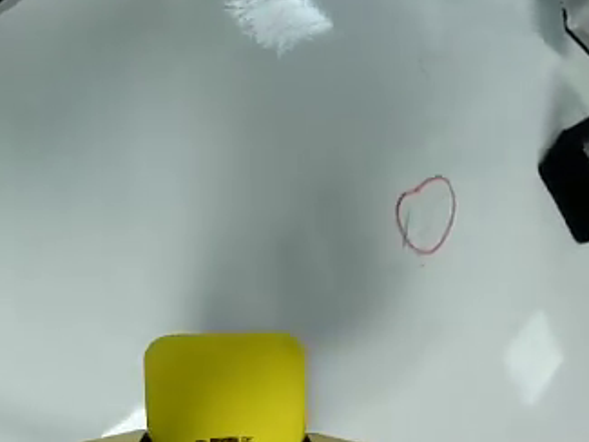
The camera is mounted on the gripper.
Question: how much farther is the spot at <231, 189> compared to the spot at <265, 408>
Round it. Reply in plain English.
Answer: Depth difference is 10 cm.

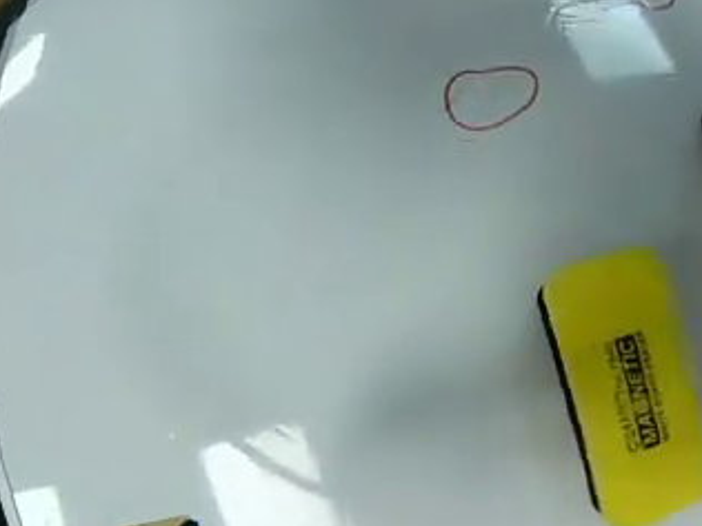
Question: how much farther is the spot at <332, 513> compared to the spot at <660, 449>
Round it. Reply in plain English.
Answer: Depth difference is 5 cm.

